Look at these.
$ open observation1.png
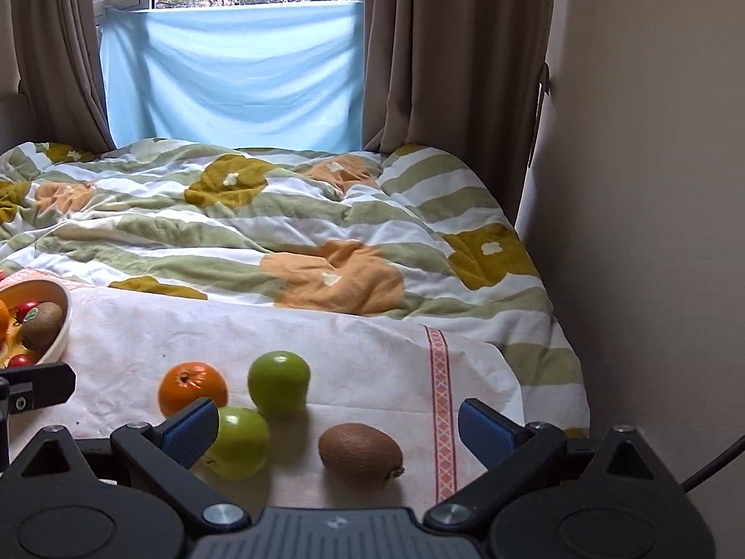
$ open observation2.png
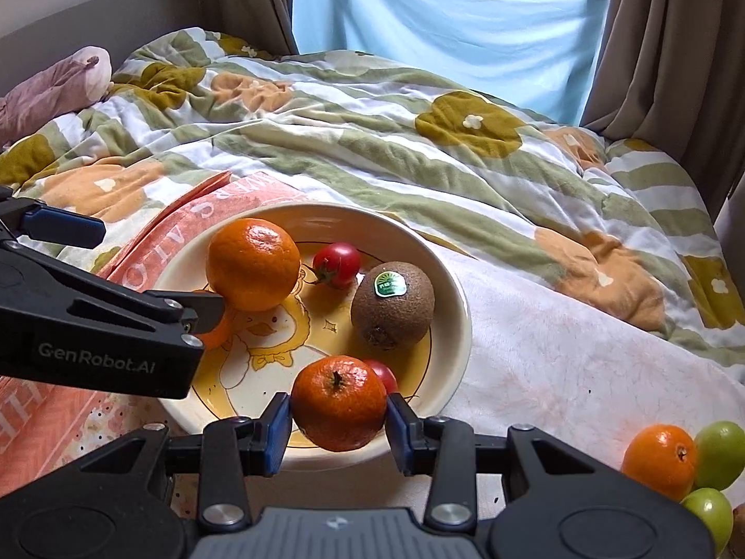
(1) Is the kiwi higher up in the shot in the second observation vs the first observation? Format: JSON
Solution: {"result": "yes"}
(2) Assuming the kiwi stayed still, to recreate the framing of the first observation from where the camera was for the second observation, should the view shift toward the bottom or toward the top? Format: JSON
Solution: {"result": "toward the top"}
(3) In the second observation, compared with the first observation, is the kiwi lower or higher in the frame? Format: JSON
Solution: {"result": "higher"}
